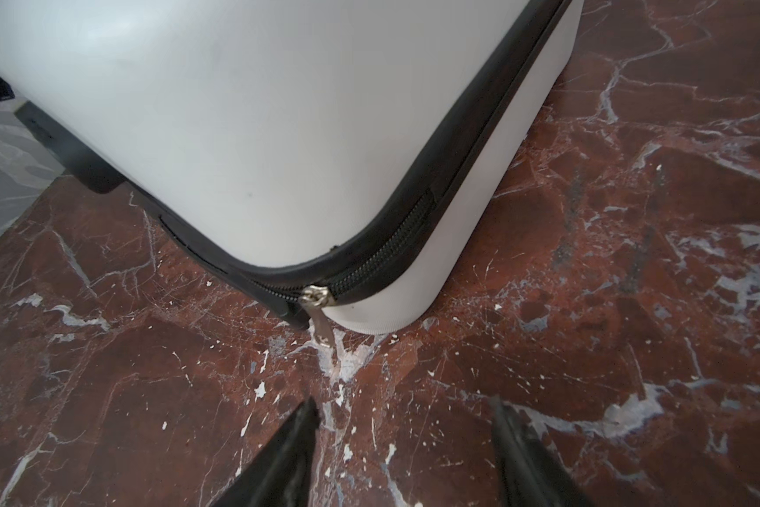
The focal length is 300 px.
Q1. Find: distance between gripper tips and the suitcase near <262, 95>.
A1. 0.09 meters

